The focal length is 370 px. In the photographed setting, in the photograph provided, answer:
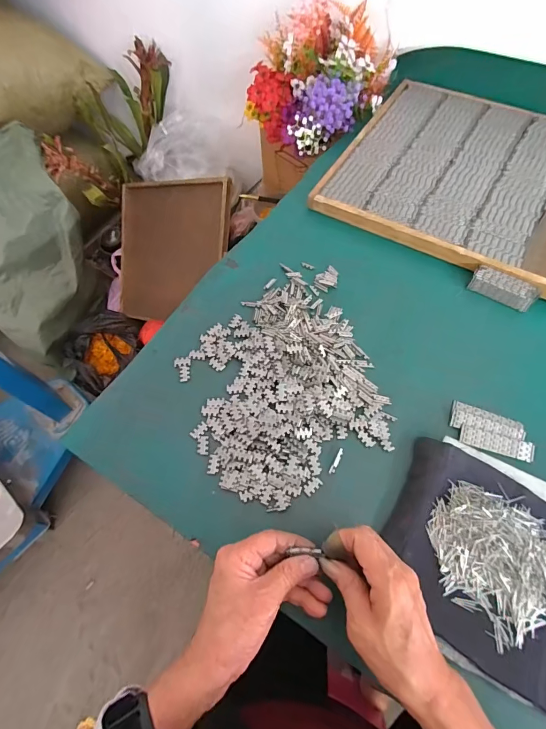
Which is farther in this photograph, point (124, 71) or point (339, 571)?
point (124, 71)

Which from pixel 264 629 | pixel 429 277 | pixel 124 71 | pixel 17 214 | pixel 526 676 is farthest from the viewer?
pixel 124 71

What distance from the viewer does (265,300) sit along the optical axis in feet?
1.74

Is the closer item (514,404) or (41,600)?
(514,404)

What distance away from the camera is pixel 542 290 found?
503 millimetres

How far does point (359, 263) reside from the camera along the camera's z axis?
0.56 m

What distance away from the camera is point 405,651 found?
281 millimetres

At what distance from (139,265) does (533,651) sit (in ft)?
3.70

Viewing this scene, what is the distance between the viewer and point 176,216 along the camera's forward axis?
100.4cm

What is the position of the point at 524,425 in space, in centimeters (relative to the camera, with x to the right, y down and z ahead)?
(29.7, 7.2, 44.6)

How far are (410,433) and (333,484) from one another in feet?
0.36

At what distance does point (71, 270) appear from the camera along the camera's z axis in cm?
104.8

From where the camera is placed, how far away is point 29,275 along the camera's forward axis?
1012 mm

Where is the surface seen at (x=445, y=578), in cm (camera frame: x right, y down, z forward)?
(16.7, 20.6, 36.8)

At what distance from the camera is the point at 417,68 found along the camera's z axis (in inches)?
28.57

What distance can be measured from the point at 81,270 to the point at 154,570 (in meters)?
0.86

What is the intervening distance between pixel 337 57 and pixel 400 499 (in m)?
0.75

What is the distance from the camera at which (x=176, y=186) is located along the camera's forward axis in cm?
99.2

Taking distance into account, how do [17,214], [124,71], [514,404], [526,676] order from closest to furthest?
1. [526,676]
2. [514,404]
3. [17,214]
4. [124,71]

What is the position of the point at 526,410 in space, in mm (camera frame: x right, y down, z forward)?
(304, 54, 453)

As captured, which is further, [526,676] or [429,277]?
[429,277]

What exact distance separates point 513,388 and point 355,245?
29.7 centimetres

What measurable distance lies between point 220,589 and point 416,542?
0.659 ft
